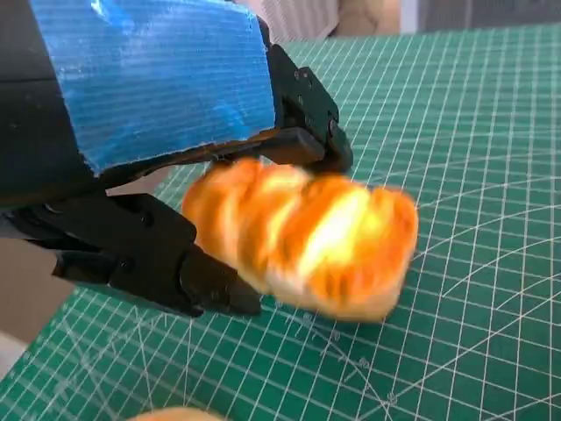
I'd like the distance from the camera to the surface at (195, 376).
A. 15.1 centimeters B. 8.0 centimeters
A. 15.1 centimeters
From this vantage point, how far off is the surface at (538, 80)?
A. 37.4 centimeters B. 20.8 centimeters
B. 20.8 centimeters
If you stretched a string from the surface at (298, 394) straight to the surface at (538, 80), how long would it be?
A. 32.6 centimeters B. 22.7 centimeters
B. 22.7 centimeters
What distance separates the surface at (171, 176) from the camera?
A. 12.8 centimeters B. 95.6 centimeters C. 49.0 centimeters D. 25.1 centimeters
D. 25.1 centimeters
Kindly provide the distance between the surface at (284, 358) and the surface at (195, 376).
A. 2.2 centimeters B. 1.2 centimeters C. 4.1 centimeters D. 0.6 centimeters
C. 4.1 centimeters
